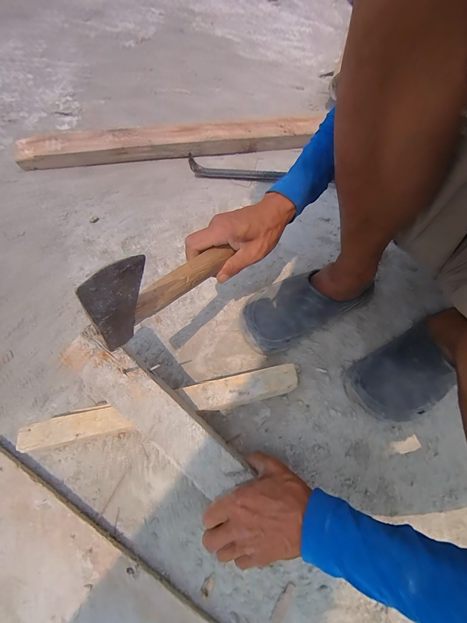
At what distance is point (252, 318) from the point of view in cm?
43.3

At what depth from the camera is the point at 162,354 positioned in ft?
1.50

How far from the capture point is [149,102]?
73.7 centimetres

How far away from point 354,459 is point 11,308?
62.6 cm

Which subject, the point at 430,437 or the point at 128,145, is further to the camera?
the point at 128,145

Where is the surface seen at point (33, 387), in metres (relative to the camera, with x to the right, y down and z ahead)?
(-0.317, 0.120, 0.423)

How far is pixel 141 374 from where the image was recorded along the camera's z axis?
33.0cm

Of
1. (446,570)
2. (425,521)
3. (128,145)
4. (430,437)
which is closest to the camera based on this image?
(446,570)

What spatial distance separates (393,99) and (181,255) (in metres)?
0.43

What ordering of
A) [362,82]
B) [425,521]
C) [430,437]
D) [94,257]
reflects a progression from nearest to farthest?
1. [362,82]
2. [425,521]
3. [430,437]
4. [94,257]

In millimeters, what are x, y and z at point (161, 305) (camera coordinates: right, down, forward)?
(-80, -6, 295)

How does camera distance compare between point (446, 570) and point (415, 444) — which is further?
point (415, 444)

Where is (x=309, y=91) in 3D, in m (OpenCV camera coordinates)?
(0.226, -0.660, 0.799)

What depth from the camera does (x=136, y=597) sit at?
0.32m

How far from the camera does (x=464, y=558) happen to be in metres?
0.21

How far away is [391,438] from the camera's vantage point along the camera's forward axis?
41.8 centimetres

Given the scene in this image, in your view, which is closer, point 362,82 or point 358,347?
point 362,82

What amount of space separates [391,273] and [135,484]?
0.59 m

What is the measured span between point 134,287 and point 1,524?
0.37 m

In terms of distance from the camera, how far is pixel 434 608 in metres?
0.20

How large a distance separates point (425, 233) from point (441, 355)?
18.9 centimetres

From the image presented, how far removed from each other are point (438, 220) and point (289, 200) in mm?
163

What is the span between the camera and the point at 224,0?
103.4 centimetres
